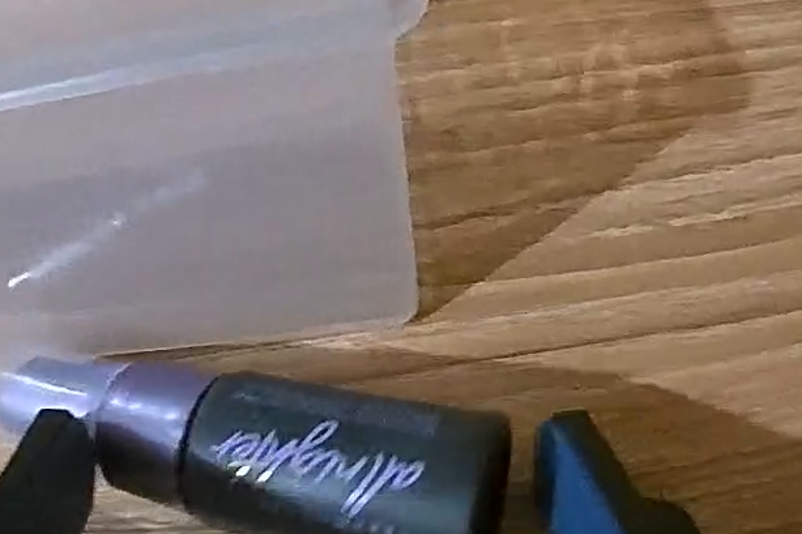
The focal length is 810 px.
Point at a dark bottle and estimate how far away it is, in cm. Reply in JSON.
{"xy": [324, 470], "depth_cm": 10.8}
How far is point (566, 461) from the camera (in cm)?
10.1
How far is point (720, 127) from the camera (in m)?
0.154
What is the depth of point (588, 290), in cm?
13.9
